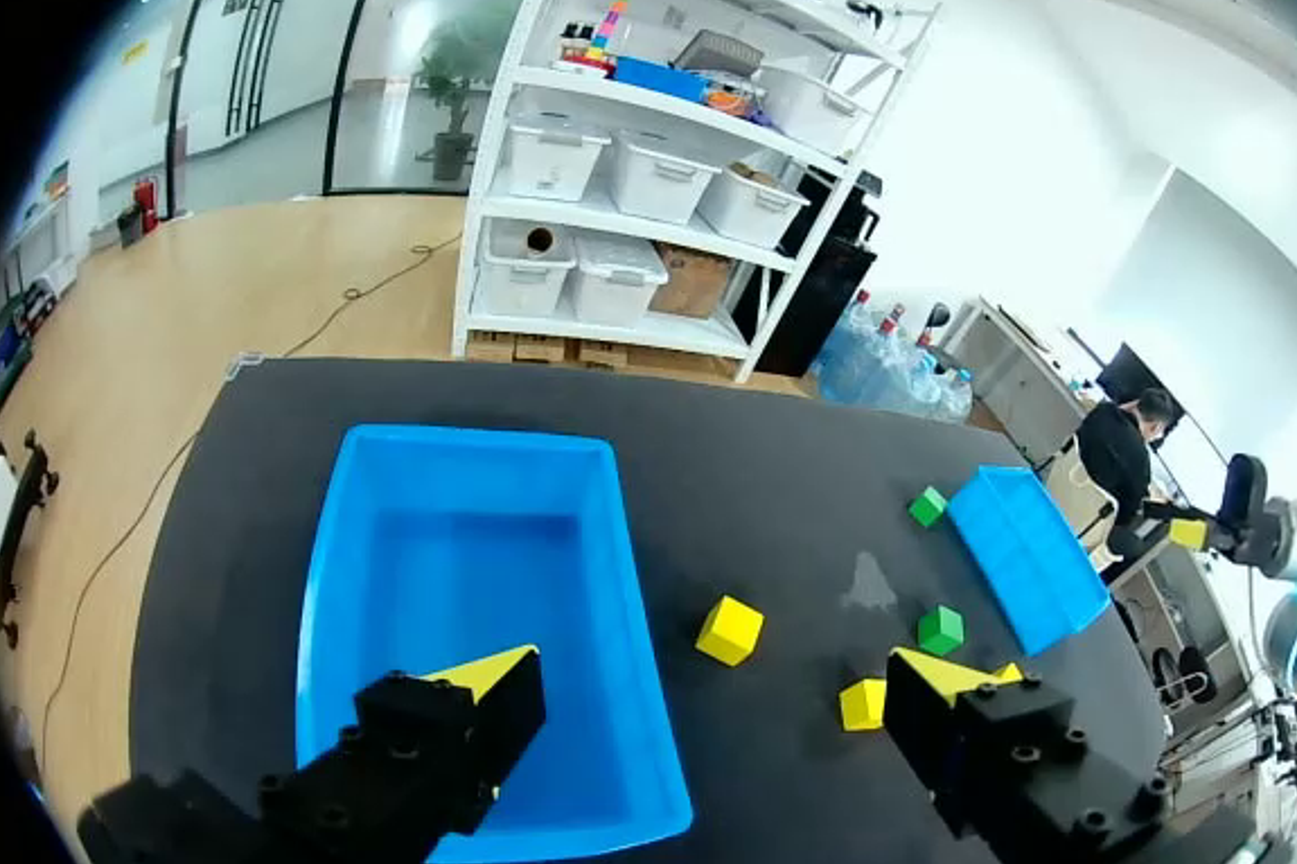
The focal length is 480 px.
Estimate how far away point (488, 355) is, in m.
1.434
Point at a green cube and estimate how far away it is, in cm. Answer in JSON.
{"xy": [943, 630], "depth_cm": 36.1}
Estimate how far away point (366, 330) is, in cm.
128.8
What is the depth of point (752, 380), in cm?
193.2
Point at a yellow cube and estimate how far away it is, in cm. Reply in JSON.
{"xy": [727, 639], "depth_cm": 28.4}
